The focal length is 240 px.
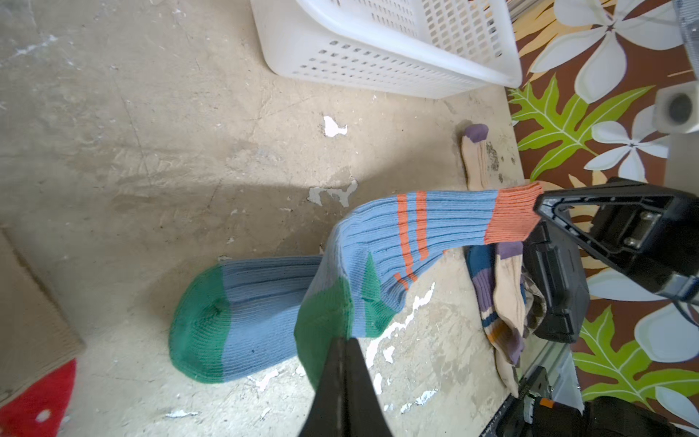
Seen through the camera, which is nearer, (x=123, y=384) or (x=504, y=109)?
(x=123, y=384)

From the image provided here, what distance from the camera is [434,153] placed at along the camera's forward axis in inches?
14.27

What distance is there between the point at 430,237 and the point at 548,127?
1.960 feet

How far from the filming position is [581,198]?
203 mm

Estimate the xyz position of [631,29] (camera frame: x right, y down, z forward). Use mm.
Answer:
(563, -344, 484)

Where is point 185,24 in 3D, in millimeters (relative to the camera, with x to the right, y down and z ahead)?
(-121, -134, 184)

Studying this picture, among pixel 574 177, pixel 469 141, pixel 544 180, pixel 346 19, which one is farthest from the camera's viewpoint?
pixel 544 180

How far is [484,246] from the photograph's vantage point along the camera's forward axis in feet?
1.24

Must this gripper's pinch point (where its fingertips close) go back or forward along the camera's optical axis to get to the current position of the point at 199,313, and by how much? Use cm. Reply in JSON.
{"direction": "forward", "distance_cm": 5.9}

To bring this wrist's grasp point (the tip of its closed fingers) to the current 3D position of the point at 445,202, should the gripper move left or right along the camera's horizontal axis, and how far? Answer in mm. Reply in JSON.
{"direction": "right", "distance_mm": 86}

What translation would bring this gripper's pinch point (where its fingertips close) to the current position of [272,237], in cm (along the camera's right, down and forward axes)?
(-6.1, -3.3, 10.2)

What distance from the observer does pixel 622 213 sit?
7.85 inches

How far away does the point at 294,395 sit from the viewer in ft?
0.62

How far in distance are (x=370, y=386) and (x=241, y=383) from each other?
14.2 centimetres

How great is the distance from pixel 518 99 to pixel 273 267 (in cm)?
75.1

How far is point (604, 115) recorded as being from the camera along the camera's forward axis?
52.0 cm

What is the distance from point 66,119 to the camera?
5.43 inches

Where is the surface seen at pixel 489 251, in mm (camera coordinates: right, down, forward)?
(225, 53, 385)

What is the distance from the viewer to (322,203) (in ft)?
0.76

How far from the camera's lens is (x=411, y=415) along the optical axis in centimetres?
25.8

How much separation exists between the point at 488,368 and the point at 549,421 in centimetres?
11.9

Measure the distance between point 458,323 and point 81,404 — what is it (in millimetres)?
357

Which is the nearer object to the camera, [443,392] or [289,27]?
[289,27]

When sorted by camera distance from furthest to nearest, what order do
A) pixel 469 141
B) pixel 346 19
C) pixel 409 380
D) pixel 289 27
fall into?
pixel 469 141, pixel 409 380, pixel 289 27, pixel 346 19

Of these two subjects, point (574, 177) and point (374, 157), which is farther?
point (574, 177)

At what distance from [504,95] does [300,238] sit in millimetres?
631

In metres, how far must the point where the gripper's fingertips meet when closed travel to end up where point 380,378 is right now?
0.18
